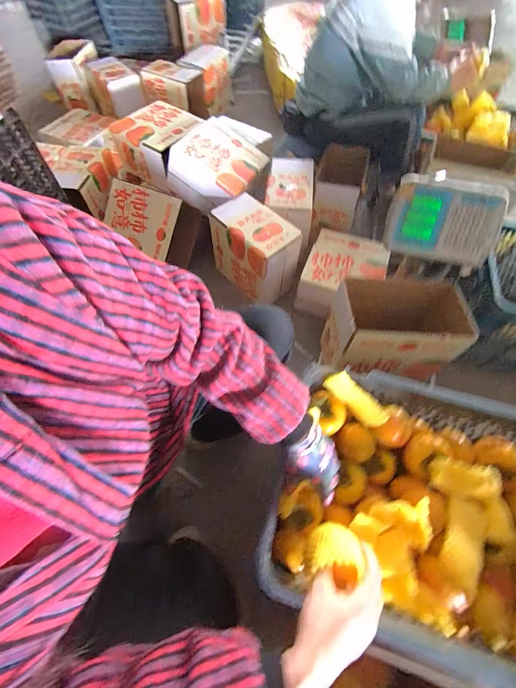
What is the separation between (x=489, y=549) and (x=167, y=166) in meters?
1.291

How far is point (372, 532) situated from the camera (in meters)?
0.474

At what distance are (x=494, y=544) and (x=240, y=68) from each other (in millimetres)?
2798

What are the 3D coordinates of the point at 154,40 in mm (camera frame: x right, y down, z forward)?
(-665, -1945, 1892)

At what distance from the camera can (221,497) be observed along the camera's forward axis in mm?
801

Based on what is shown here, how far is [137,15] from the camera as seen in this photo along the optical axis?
1792 mm

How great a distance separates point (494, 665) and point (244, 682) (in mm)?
362

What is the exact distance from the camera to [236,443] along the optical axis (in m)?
0.873

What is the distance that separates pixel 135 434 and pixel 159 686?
227mm

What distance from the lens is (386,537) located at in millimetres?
467

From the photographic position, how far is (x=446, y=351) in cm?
65.5

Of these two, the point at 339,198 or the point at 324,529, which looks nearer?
the point at 324,529

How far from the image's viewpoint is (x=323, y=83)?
114.0 centimetres

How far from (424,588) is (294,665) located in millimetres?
277

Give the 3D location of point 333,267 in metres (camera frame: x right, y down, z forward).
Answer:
(0.254, -0.259, 0.996)

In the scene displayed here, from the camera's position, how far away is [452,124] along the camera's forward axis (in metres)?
1.226

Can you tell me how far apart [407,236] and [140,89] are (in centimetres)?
160.9

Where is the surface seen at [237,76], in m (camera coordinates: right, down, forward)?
(-0.147, -1.915, 2.108)

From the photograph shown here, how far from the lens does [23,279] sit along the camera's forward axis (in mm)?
167

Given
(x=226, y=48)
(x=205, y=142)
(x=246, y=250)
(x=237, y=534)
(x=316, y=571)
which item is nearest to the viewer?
(x=316, y=571)

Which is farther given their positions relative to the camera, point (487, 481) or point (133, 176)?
point (133, 176)

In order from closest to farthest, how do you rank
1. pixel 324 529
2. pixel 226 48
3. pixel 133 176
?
pixel 324 529 < pixel 133 176 < pixel 226 48

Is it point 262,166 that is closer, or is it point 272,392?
point 272,392
